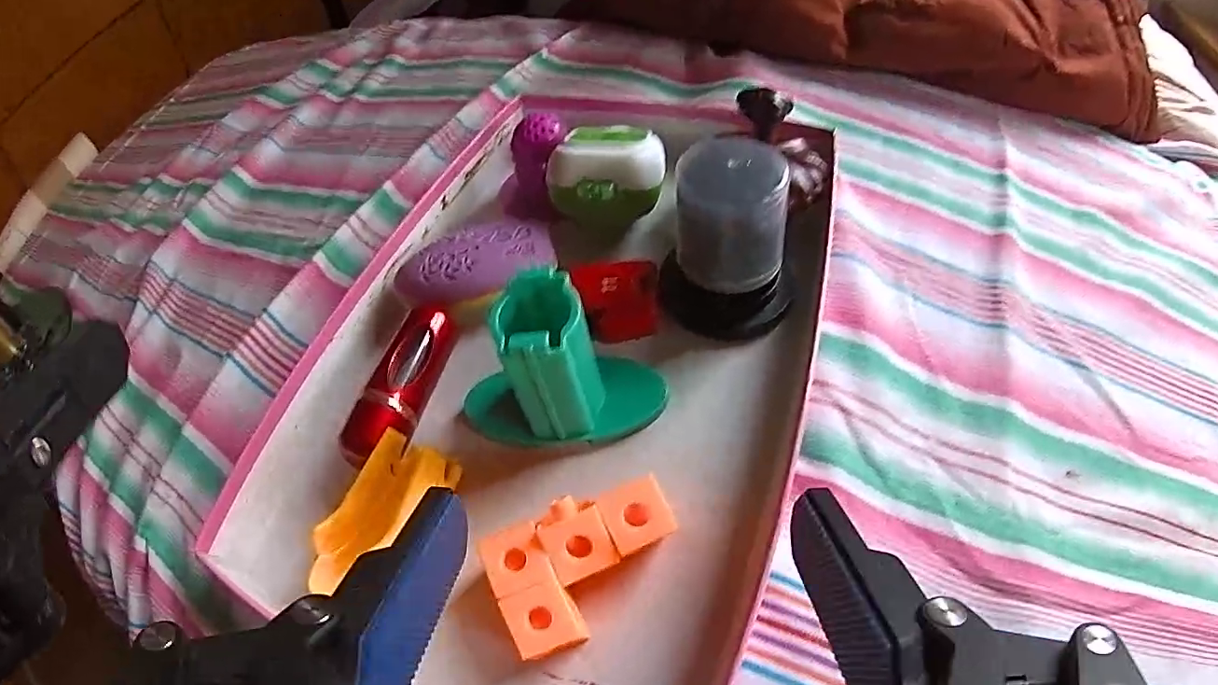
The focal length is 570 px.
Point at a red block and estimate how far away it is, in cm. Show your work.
Location: (617, 296)
Edges: (612, 260), (623, 343)
Size in the image = √((623 - 612)² + (343 - 260)²) = 84 px
True size ≈ 3.5 cm
Depth = focal length · true size / size in the image = 570 · 3.5 / 84 = 23.8 cm
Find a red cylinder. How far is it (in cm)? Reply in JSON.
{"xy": [398, 384], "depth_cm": 20.6}
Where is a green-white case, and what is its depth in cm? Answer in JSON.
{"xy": [608, 174], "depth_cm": 23.5}
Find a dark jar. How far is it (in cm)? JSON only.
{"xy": [729, 230], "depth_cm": 19.8}
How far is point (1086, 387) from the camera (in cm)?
20.7
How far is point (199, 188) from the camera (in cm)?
39.4
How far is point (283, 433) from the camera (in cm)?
20.2
